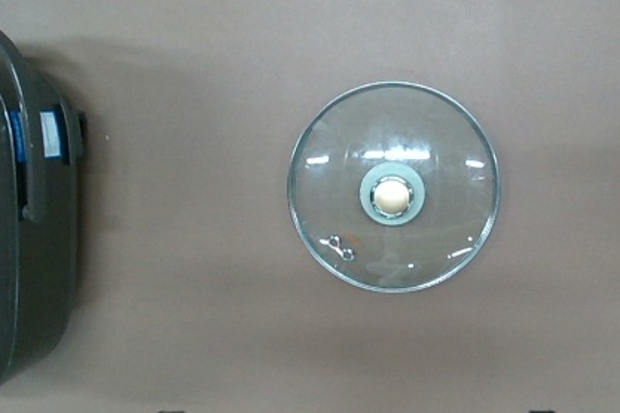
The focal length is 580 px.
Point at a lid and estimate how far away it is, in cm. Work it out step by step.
Pixel: (393, 174)
Edge pixels: (289, 187), (498, 187)
Span in the image = 498 - 289 = 209 px
Physical span ≈ 23.8 cm
Depth = focal length × physical span / span in the image = 580 × 23.8 / 209 = 66.0 cm
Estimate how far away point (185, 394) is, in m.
0.69
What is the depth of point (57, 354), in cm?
68.9
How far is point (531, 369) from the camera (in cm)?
68.5
